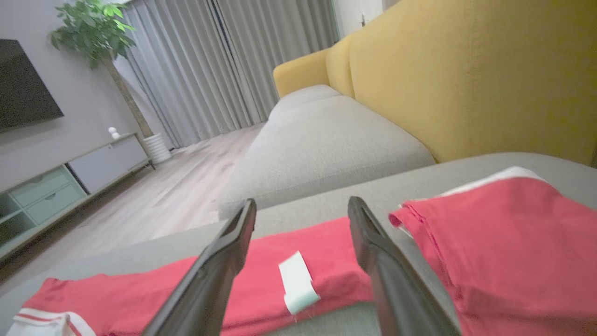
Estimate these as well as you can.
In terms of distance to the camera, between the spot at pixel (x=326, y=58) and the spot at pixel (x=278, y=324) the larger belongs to the spot at pixel (x=326, y=58).
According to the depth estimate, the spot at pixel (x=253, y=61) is 3.26 meters from the camera.
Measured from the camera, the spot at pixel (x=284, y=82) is 2.57 meters away.
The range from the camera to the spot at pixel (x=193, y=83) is 3.38 meters.
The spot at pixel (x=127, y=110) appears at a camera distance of 3.01 meters.
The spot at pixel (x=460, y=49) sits 0.40 meters from the camera.
